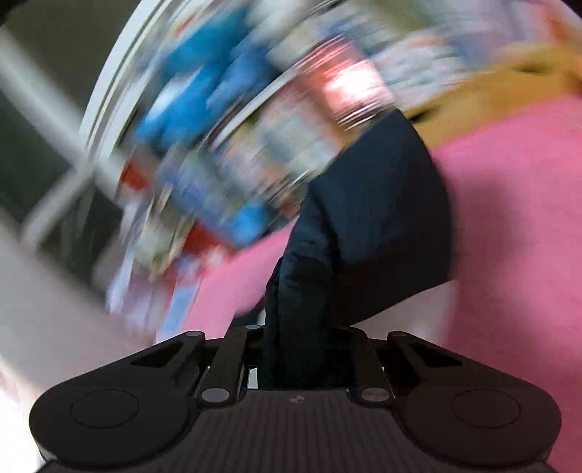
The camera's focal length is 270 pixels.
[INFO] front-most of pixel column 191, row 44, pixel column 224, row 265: Pixel column 191, row 44
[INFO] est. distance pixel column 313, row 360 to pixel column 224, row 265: 54.5 cm
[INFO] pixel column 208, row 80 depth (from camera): 39.7 cm
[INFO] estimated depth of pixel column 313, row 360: 9.2 cm
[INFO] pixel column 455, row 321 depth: 20.8 cm
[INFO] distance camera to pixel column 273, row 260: 48.0 cm
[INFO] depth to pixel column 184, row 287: 71.3 cm
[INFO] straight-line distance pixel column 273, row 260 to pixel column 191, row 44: 41.0 cm
